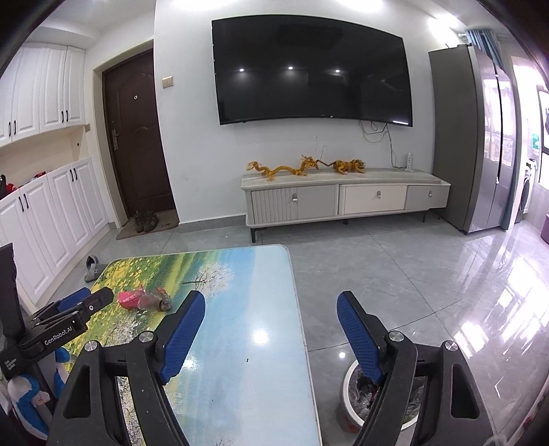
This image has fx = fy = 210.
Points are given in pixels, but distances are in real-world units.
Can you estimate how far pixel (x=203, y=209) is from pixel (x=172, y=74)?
approximately 113.5 centimeters
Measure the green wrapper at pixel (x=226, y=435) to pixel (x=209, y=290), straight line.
I don't see a green wrapper.
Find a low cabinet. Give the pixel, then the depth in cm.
(x=343, y=199), 137.9 centimeters
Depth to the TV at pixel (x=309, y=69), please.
approximately 109.0 centimeters
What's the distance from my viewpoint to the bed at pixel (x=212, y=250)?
I can't find the bed in this picture.
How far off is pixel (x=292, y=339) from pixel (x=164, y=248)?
approximately 149.9 centimeters
